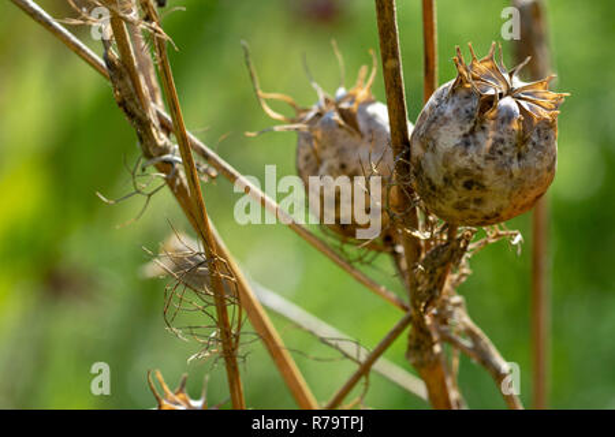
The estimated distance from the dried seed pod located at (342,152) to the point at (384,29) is 29 mm.
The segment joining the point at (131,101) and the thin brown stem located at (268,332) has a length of 36 mm.
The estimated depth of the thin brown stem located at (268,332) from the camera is 161 mm.
